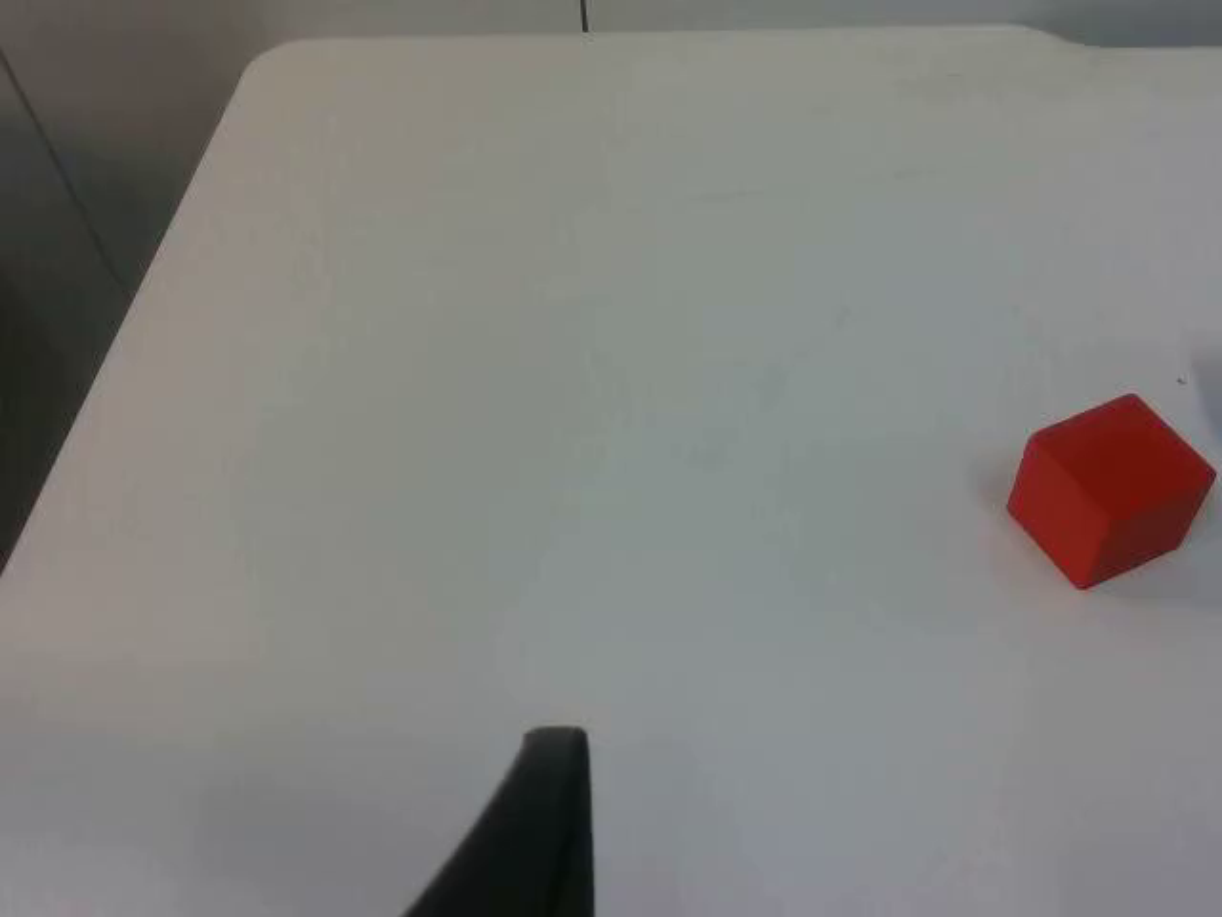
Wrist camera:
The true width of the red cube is 6.6 cm.
